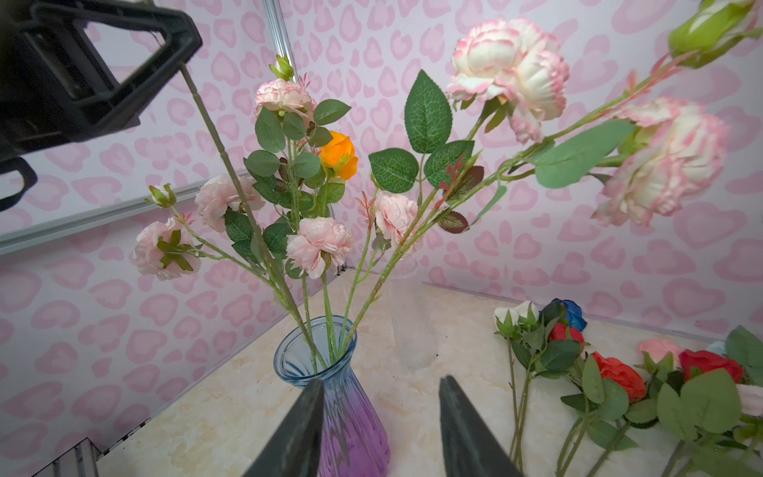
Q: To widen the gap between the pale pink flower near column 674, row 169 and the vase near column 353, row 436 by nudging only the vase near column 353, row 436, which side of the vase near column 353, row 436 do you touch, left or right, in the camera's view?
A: right
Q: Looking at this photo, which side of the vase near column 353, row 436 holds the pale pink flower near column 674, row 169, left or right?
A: right
